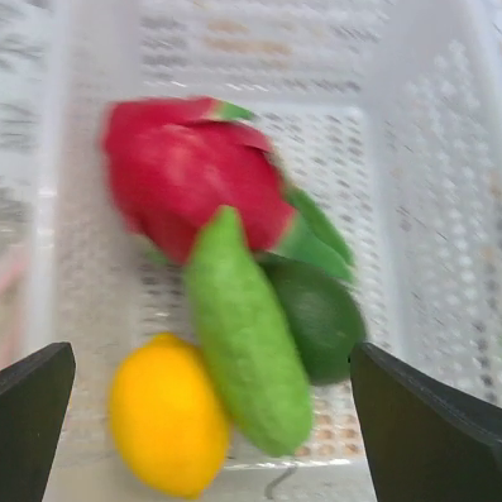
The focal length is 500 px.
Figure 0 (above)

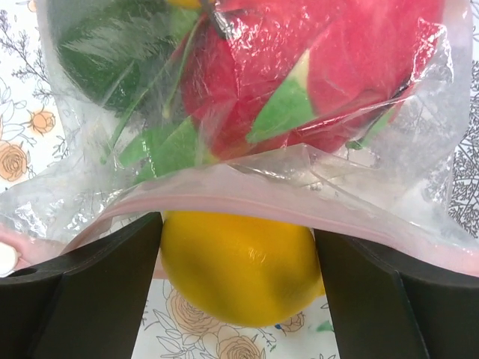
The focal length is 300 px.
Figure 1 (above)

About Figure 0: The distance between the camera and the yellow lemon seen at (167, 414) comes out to 25.7 cm.
